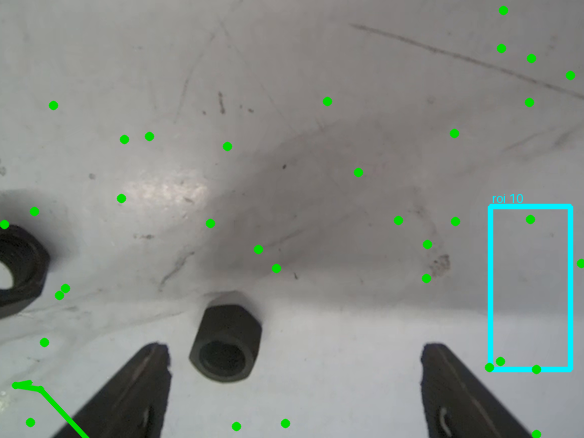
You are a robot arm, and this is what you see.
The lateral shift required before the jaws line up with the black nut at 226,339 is 2.2 cm left.
